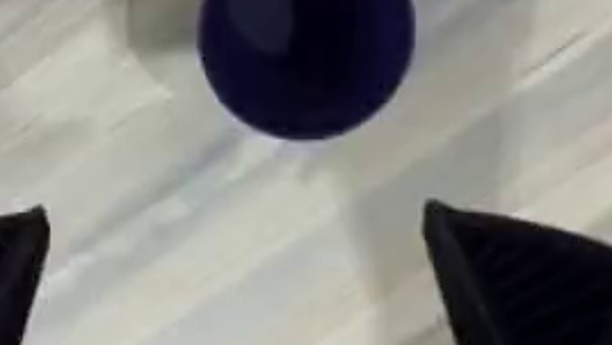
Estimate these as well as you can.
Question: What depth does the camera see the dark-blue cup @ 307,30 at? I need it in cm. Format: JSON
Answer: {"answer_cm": 39.1}

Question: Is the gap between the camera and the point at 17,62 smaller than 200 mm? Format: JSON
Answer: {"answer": false}

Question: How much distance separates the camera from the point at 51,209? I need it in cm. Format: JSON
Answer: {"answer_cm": 40.7}

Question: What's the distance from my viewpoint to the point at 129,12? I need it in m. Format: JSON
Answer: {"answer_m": 0.381}

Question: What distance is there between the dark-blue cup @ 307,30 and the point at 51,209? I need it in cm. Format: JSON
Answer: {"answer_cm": 15.3}

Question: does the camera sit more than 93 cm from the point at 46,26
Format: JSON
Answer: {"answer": false}

